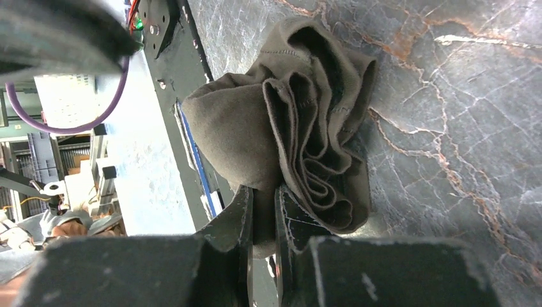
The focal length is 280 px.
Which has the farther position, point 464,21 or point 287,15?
point 287,15

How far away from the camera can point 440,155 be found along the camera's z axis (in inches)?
3.97

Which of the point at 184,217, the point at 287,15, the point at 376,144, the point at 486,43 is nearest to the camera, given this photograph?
the point at 486,43

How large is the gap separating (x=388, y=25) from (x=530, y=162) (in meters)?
0.067

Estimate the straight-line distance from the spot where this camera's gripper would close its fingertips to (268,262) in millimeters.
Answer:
81

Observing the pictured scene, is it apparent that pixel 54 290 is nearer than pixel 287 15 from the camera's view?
Yes

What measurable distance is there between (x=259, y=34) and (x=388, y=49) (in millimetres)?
87

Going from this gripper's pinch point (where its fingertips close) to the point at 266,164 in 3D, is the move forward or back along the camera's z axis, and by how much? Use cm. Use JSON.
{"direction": "back", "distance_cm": 2.6}

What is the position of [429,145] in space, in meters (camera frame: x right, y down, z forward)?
(0.060, -0.003, 0.103)

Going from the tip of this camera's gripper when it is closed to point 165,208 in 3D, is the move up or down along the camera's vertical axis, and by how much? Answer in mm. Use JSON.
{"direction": "down", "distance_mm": 56}

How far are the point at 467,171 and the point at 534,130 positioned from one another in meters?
0.021

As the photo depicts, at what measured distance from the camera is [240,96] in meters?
0.124

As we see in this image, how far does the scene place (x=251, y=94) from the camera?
124 millimetres

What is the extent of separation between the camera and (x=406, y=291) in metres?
0.030

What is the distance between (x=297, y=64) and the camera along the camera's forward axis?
0.418 ft

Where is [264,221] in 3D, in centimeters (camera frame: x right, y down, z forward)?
(-0.2, 2.8, 11.7)

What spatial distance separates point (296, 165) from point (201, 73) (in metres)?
0.151

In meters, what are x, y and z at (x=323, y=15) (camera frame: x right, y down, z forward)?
(0.026, -0.066, 0.131)

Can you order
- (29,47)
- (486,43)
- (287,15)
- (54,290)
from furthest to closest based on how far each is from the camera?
1. (287,15)
2. (486,43)
3. (29,47)
4. (54,290)

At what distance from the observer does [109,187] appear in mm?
687

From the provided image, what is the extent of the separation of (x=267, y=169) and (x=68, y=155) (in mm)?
3538

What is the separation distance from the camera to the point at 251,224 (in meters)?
0.087

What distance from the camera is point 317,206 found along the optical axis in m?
0.121

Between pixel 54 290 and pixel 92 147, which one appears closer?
pixel 54 290

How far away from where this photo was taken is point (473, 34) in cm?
8.8

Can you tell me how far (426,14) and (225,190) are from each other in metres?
0.185

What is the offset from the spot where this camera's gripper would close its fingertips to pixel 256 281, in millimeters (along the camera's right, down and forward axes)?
(-9, 83, 68)
